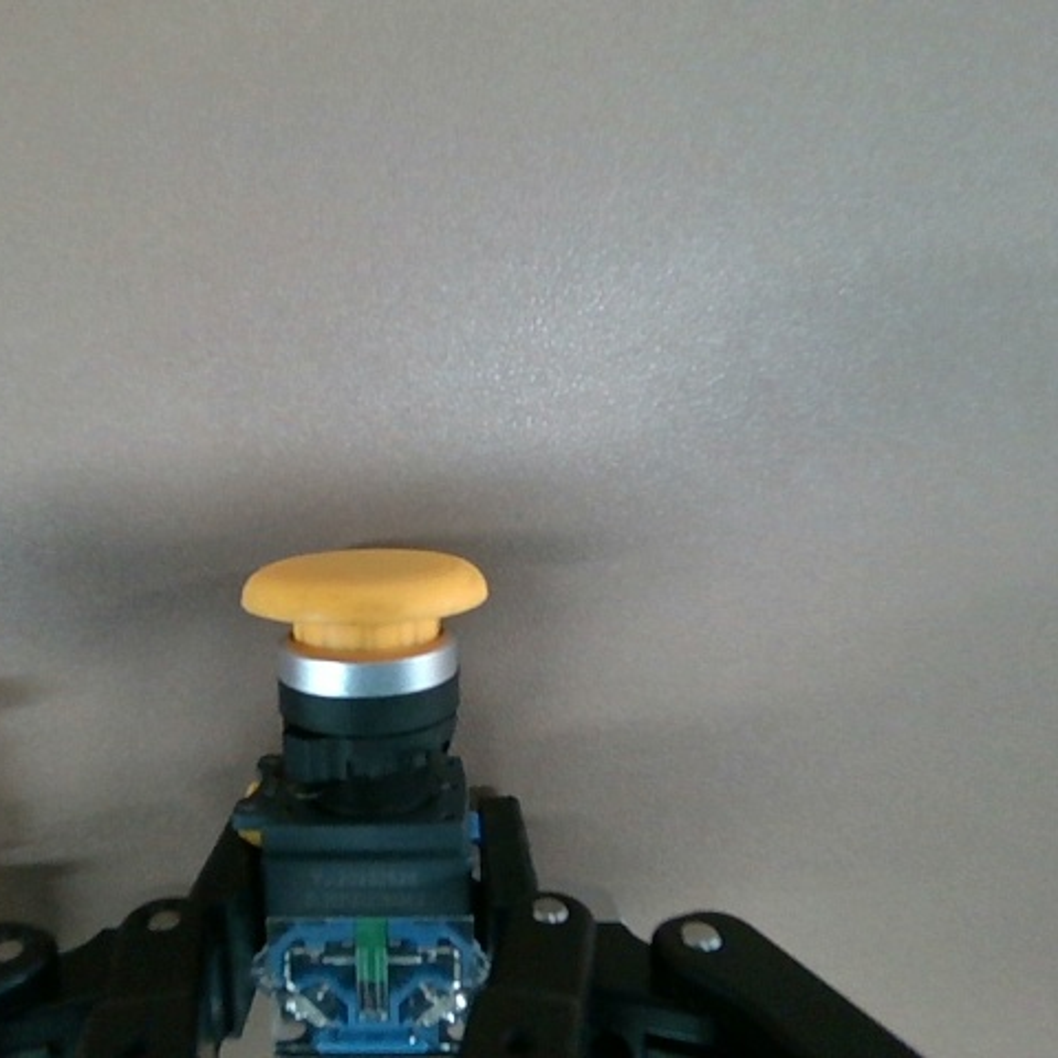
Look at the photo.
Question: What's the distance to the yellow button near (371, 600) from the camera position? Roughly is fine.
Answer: 0.13 meters

